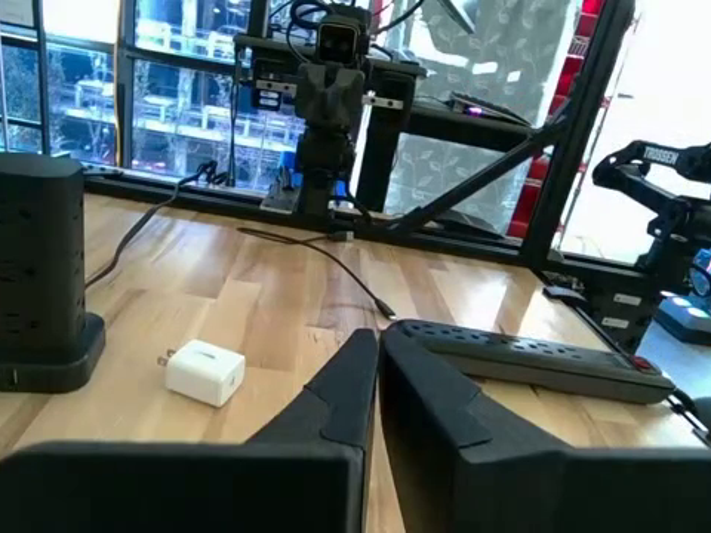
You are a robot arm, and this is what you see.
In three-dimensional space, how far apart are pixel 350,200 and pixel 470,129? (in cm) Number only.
55.9

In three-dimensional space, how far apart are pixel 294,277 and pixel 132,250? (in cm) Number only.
20.2

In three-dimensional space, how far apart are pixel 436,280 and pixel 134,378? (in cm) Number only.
43.5

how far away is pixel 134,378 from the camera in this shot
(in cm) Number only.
36.6

